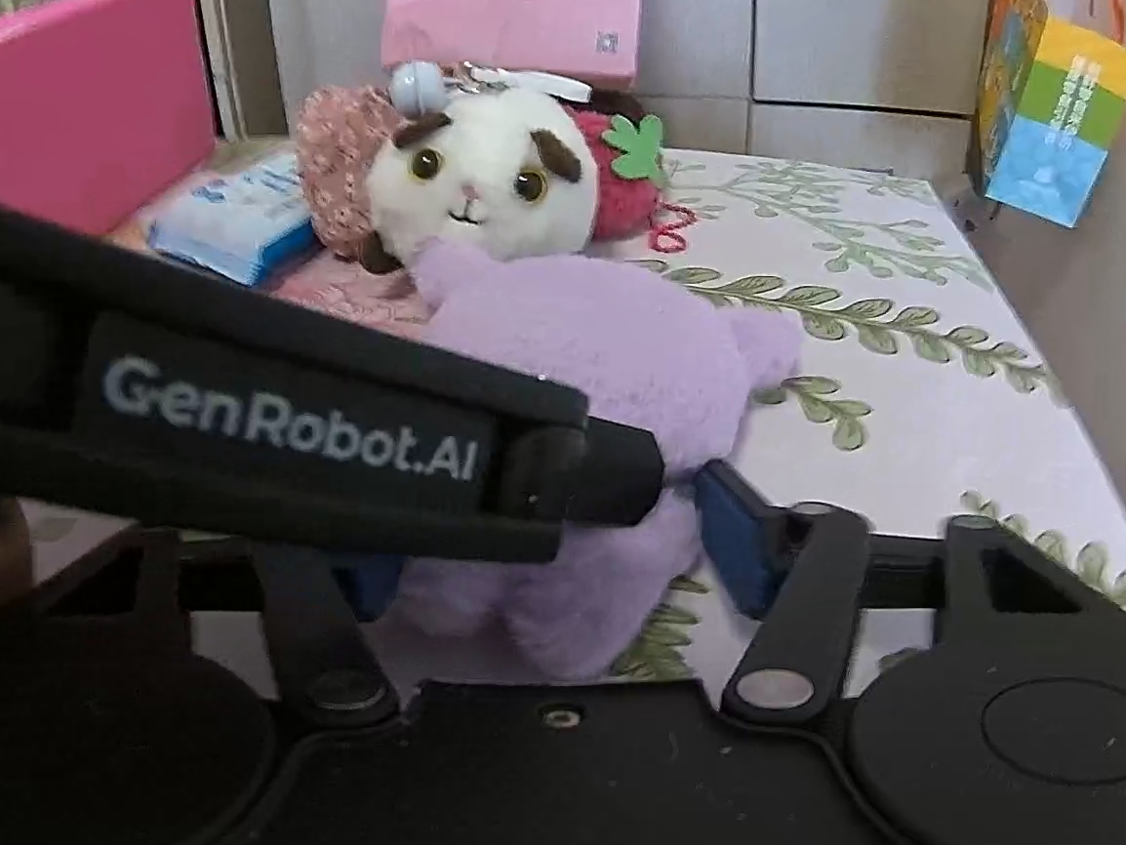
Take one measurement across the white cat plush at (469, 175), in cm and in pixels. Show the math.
Actual size ≈ 7.5 cm
Edges: (364, 185), (596, 164)
Size in the image = √((596 − 364)² + (185 − 164)²) = 233 px
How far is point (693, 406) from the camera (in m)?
0.146
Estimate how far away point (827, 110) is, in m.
0.968
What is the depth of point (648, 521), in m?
0.130
